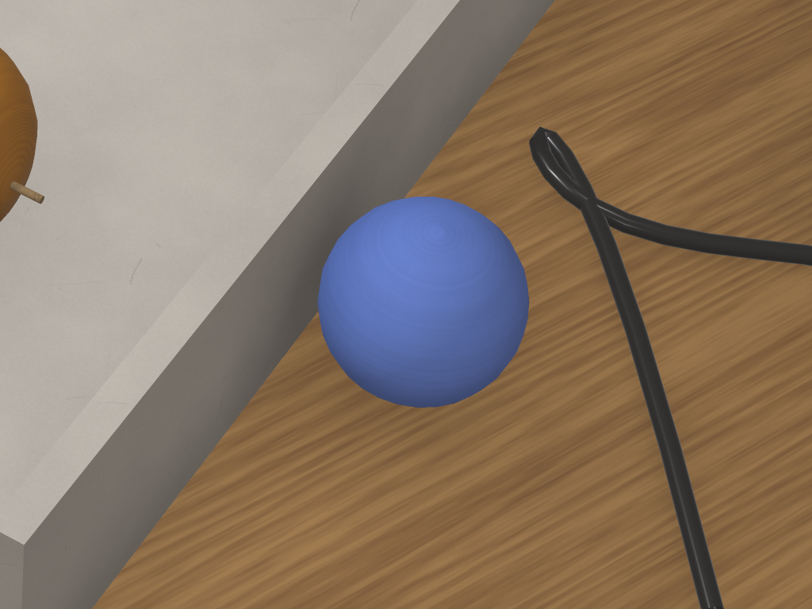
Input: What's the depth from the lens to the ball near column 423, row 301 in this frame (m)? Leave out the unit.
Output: 0.733
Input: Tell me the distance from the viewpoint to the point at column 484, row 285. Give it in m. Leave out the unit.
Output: 0.738
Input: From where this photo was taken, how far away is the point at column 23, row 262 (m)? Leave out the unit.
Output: 0.789
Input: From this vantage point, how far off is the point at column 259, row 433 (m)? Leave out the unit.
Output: 0.763
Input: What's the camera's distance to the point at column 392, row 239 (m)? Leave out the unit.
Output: 0.740
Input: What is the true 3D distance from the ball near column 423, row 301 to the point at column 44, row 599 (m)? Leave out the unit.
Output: 0.137
